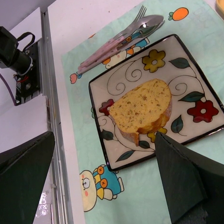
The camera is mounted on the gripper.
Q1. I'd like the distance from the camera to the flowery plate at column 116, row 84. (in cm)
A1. Approximately 40.0 cm.

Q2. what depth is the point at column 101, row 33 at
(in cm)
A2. Somewhere near 50.0 cm.

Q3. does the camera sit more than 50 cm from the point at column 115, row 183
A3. No

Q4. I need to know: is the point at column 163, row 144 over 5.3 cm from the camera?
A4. Yes

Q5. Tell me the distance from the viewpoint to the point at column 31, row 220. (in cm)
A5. That's 10.7 cm.

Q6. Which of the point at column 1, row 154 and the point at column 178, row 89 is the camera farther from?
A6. the point at column 178, row 89

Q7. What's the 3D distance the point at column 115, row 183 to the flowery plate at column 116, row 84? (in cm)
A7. Roughly 19.9 cm in a straight line.

